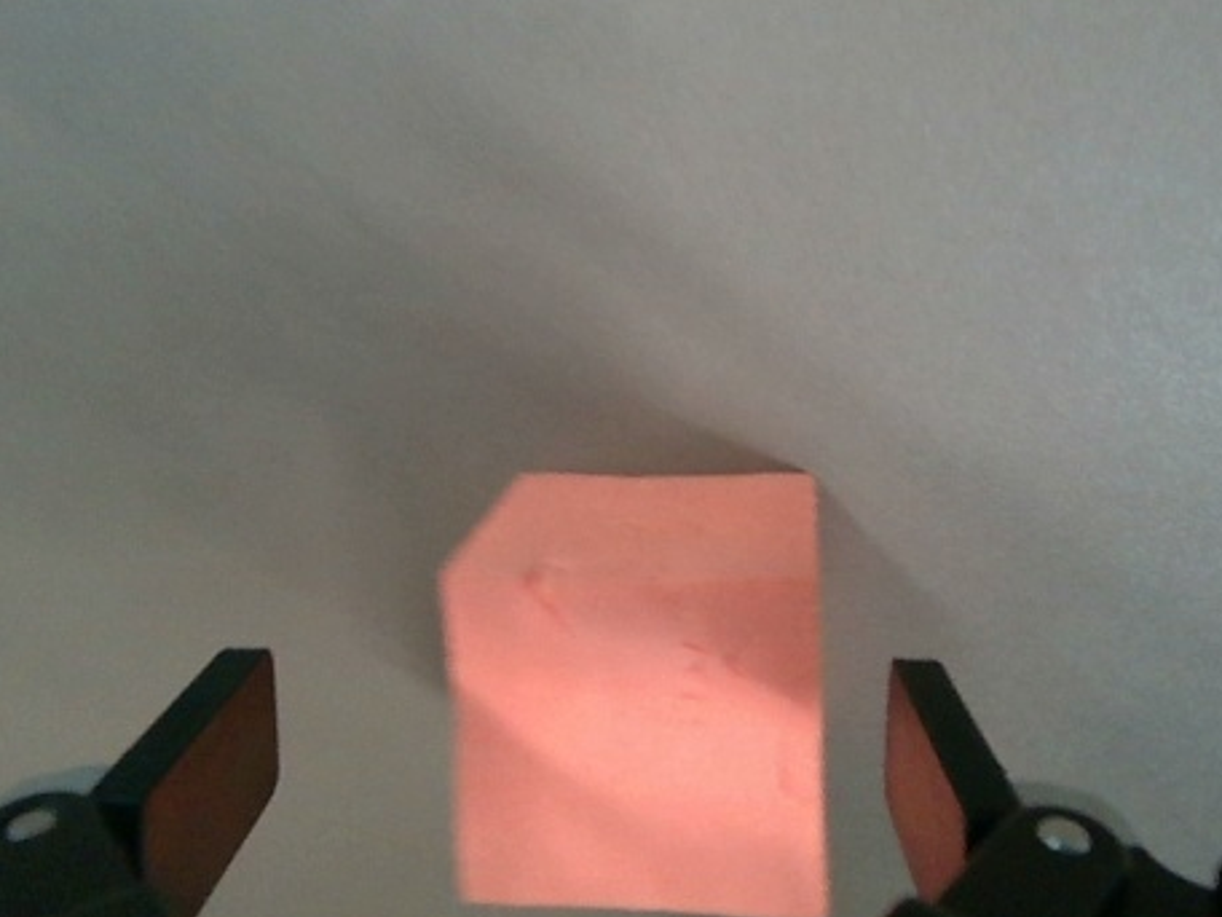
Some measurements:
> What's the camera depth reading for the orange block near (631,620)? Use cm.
16.9
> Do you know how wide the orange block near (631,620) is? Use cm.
6.0
